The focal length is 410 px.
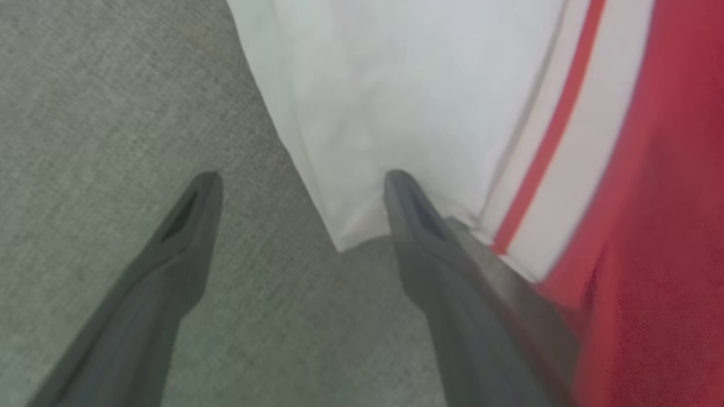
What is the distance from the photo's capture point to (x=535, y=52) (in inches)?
4.39

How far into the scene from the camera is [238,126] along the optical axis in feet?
0.364

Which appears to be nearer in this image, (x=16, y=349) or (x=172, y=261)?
(x=172, y=261)

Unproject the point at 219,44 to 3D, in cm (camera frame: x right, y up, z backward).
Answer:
(-4.0, 4.5, -10.8)

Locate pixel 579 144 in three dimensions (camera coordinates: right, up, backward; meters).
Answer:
(0.056, 0.015, -0.110)

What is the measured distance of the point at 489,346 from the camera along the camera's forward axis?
0.068 m

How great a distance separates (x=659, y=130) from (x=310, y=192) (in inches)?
3.51

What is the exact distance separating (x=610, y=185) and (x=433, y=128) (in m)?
0.046

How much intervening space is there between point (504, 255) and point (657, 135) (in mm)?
47

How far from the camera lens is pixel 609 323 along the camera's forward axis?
0.106 metres

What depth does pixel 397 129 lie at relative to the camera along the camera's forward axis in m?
0.111

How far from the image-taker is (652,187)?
10.5cm

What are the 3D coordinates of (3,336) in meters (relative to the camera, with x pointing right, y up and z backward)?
(-0.101, -0.038, -0.108)

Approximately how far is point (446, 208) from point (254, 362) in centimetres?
6.9

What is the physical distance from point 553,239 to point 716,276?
33 millimetres

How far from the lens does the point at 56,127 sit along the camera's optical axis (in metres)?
0.105

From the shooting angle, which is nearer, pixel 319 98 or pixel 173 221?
pixel 173 221

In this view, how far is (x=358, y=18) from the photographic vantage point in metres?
0.105

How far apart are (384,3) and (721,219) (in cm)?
9.4

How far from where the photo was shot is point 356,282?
0.394ft
